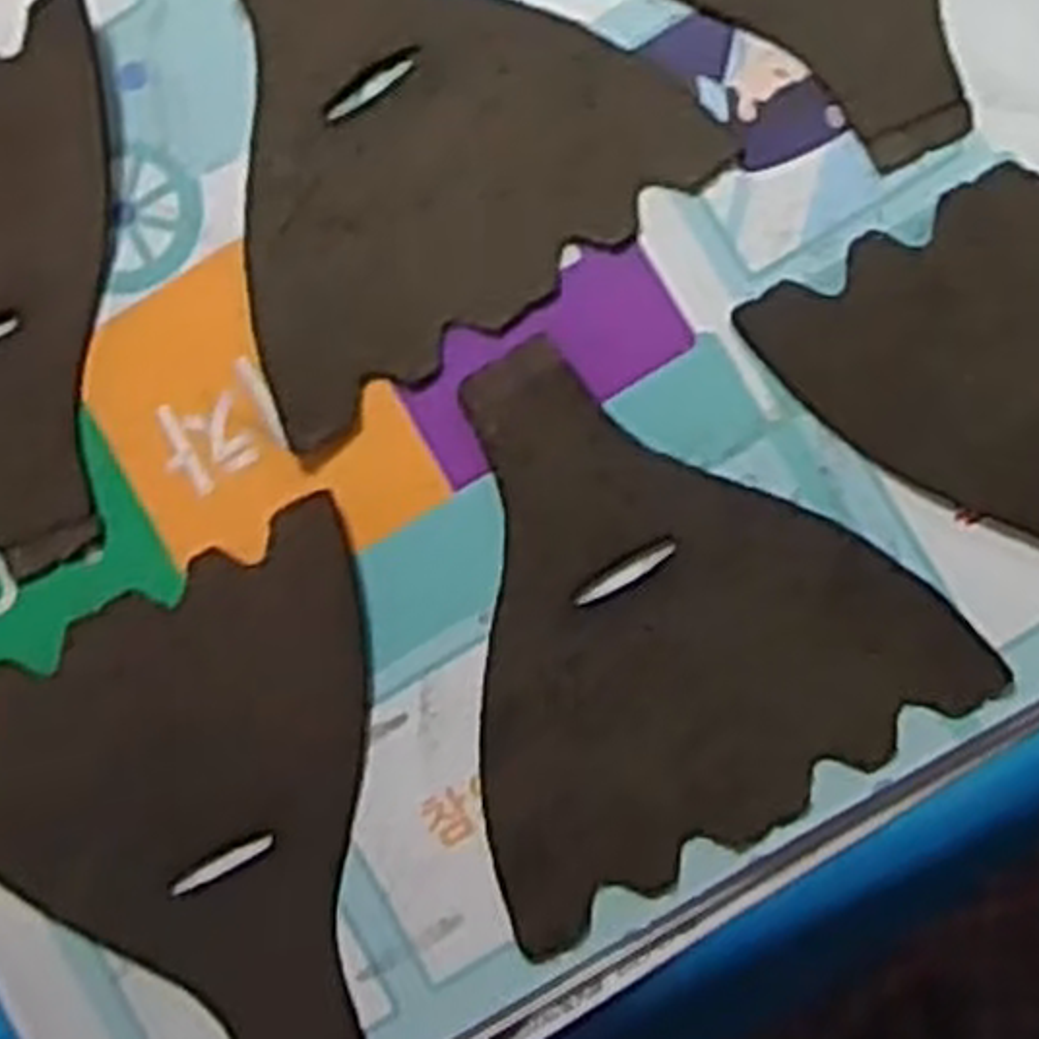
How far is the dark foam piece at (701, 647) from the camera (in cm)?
36.5
